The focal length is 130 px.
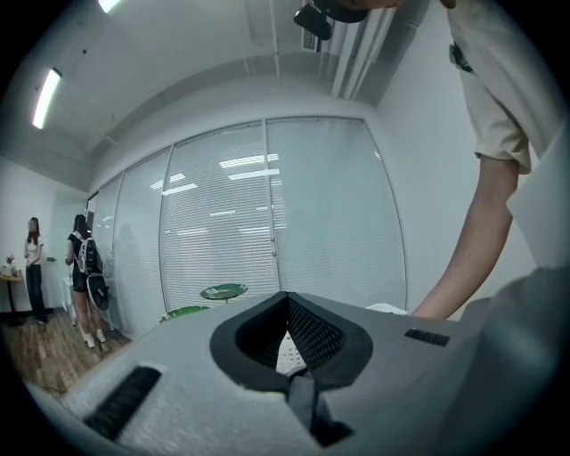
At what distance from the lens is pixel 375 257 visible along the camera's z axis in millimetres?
927

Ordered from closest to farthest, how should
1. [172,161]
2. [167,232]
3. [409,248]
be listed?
[409,248]
[167,232]
[172,161]

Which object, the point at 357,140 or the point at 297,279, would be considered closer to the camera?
the point at 297,279

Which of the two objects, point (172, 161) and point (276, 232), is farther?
point (172, 161)

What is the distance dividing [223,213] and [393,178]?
153.4 centimetres

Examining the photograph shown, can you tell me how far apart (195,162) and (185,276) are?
1.069 m

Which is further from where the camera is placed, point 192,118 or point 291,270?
point 192,118

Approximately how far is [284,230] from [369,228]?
0.670 metres

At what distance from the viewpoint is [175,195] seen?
41.58 inches

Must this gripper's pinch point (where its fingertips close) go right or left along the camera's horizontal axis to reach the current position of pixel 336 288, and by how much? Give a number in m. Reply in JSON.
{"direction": "right", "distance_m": 0.367}

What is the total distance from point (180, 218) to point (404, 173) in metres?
2.166

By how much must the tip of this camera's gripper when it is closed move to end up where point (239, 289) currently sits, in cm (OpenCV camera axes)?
(-17.9, 18.0, 34.4)

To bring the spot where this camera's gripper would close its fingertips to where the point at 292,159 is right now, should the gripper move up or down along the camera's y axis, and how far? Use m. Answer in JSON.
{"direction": "up", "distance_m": 0.623}

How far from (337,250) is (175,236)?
4.460ft

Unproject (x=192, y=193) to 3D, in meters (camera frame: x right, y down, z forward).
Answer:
(-0.833, -0.298, 1.051)

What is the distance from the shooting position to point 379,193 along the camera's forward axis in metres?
1.004

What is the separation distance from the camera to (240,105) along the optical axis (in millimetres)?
1183

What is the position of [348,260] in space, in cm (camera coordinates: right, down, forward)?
(47.3, 25.3, 93.5)

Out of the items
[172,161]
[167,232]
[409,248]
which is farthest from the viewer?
[172,161]

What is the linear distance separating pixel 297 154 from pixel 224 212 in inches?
30.84

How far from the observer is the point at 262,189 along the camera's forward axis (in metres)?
1.033

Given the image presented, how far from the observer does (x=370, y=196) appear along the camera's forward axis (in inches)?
39.48

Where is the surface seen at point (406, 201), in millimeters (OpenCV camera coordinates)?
(1099, -228, 965)

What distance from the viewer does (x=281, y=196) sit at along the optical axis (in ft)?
3.350

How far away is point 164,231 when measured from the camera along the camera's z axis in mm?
1009

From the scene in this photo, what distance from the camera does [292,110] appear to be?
3.750 ft

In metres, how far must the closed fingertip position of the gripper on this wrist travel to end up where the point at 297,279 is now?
0.884
